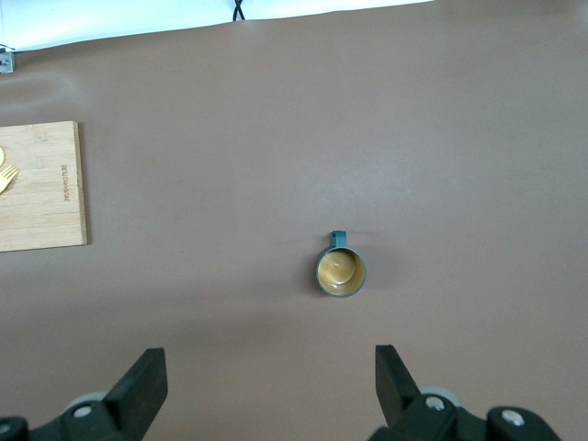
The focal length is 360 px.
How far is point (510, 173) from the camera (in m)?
0.66
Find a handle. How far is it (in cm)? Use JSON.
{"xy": [340, 236], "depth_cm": 64.2}
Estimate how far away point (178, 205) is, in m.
0.68
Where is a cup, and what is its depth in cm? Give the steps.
Position in the image: (342, 271)
Edge pixels: (317, 280), (357, 253)
Apparent size = √((357 - 317)² + (280 - 253)²) = 48 px
True size ≈ 8.8 cm
Distance from the camera = focal length × true size / apparent size = 360 × 8.8 / 48 = 66.0 cm
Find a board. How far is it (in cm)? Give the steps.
Position in the image: (41, 202)
Edge pixels: (34, 125), (43, 247)
Apparent size = √((43 - 34)² + (247 - 125)²) = 122 px
True size ≈ 23.4 cm
Distance from the camera = focal length × true size / apparent size = 360 × 23.4 / 122 = 69.0 cm
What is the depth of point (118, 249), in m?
0.68
